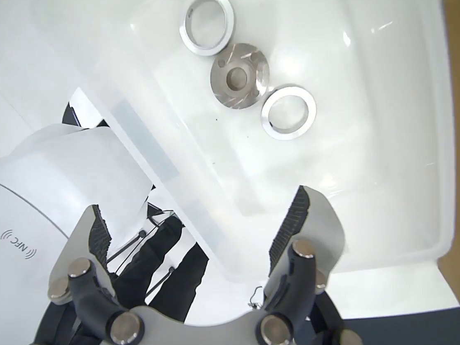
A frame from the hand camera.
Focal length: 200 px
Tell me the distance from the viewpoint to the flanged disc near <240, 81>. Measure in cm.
17.5

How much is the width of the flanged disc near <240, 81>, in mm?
55

